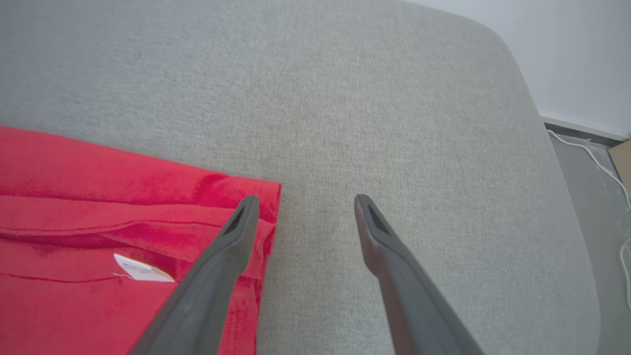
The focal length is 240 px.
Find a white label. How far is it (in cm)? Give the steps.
Pixel: (141, 268)
Endpoints: (118, 264), (170, 282)
Size in the image = √((170 − 118)² + (282 − 264)²) = 55 px
Physical size ≈ 3.1 cm
Depth = focal length × physical size / size in the image = 240 × 3.1 / 55 = 13.5 cm
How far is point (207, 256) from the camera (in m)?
0.073
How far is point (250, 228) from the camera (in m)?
0.093
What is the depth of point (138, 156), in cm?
16.8
